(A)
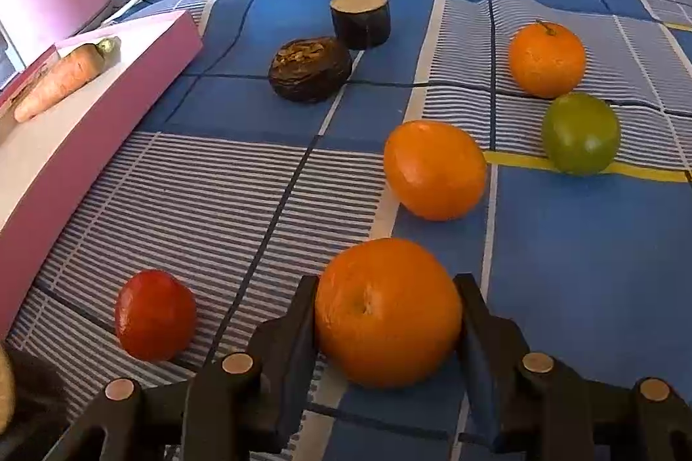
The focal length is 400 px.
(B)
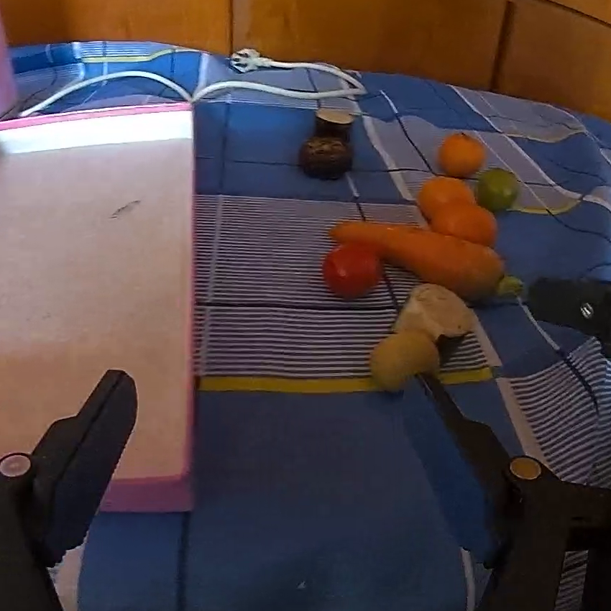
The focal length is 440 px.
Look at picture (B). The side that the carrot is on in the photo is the right.
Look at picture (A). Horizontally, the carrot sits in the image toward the left.
